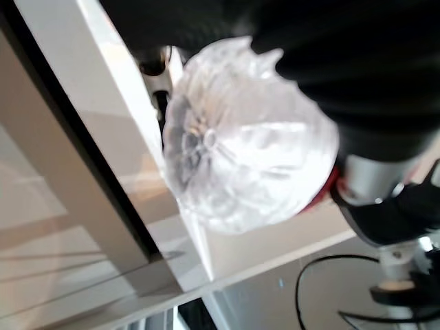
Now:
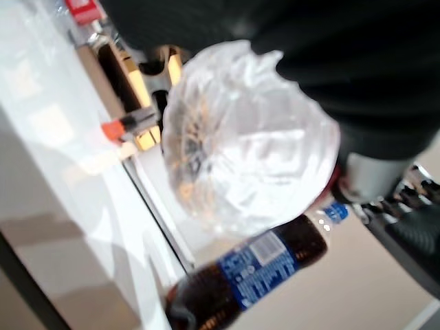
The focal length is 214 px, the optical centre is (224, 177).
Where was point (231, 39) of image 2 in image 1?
on the gripper
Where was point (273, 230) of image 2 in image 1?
hidden
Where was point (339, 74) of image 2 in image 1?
on the gripper
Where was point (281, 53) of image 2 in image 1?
on the gripper
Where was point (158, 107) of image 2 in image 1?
on the gripper
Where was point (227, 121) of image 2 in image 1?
moved
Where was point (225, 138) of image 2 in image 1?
moved
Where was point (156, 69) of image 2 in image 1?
on the gripper
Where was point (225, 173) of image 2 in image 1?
moved
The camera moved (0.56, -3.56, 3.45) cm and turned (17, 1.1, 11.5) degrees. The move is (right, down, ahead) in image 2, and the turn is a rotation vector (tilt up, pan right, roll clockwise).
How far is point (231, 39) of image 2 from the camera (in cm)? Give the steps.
Match in image 1: it moves with the camera, so can't triangulate
Depth ≈ 6.6 cm
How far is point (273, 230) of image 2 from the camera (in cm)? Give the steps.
Match in image 1: hidden, so can't triangulate
Depth ≈ 26.2 cm
